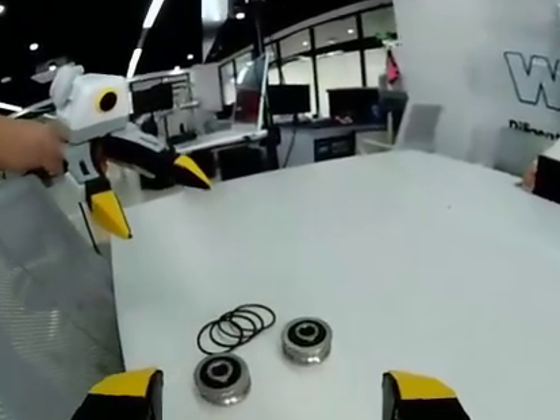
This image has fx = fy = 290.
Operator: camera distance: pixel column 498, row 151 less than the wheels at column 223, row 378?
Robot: No
